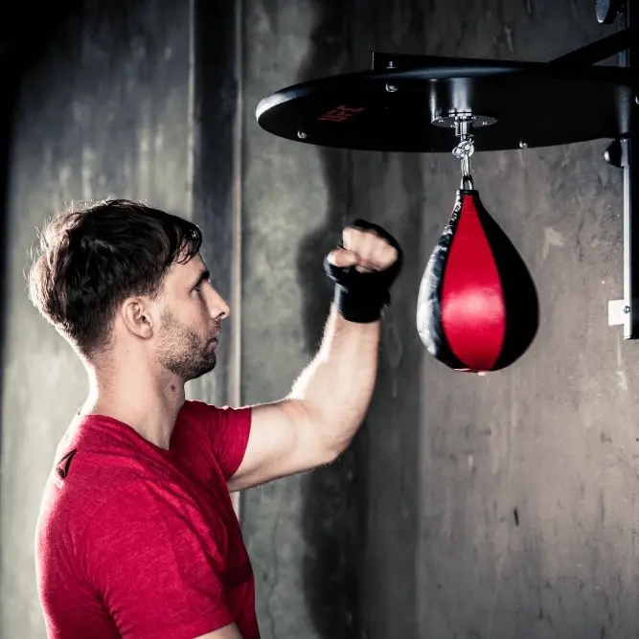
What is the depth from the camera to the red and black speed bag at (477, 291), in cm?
216.2
